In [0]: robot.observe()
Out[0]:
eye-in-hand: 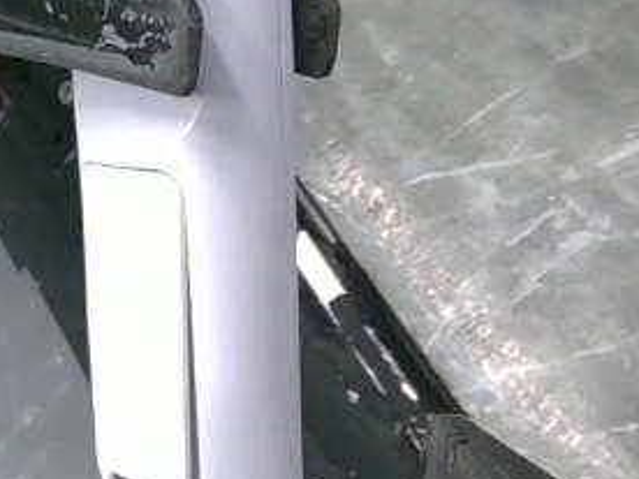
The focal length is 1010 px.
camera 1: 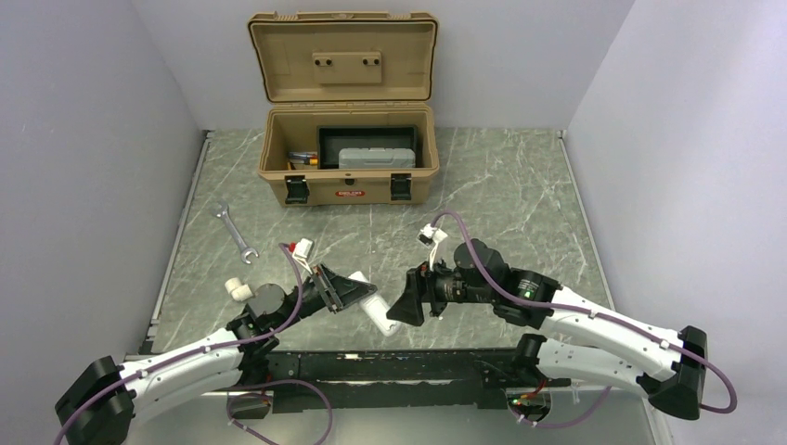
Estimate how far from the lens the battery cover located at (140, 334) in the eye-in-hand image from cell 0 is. about 7 inches
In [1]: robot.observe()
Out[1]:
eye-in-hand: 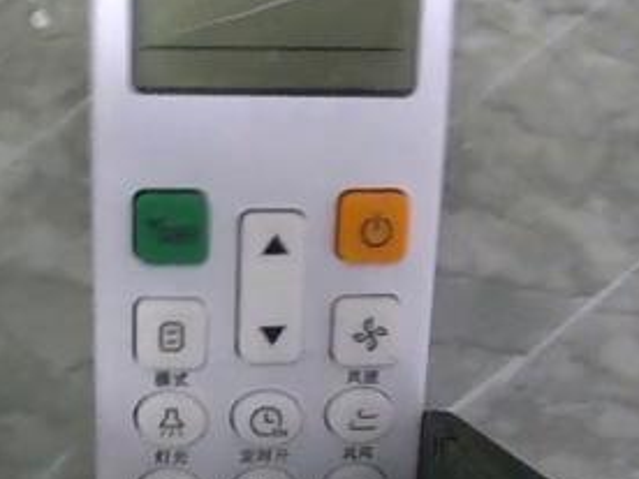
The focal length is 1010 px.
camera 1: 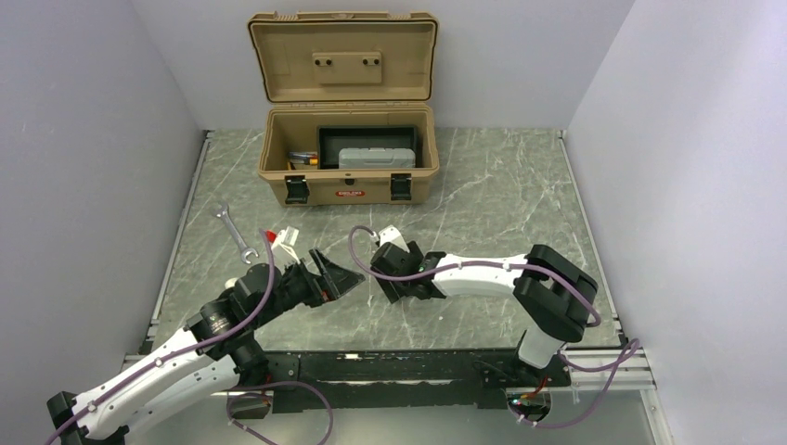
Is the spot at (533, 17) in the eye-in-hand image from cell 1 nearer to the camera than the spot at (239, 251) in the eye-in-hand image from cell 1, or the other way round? the spot at (239, 251) in the eye-in-hand image from cell 1
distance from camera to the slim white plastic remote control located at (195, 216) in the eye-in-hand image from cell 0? about 6 inches
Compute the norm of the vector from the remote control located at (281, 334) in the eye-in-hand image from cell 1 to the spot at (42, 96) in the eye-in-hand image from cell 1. about 2 inches
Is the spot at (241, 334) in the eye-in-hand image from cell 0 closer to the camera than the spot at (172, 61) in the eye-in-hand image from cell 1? no
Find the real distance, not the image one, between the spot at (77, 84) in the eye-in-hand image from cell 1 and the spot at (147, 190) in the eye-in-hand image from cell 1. about 1 inch
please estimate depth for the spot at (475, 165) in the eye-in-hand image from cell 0 about 13 inches
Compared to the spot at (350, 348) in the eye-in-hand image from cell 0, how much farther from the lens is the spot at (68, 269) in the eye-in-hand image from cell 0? about 3 inches
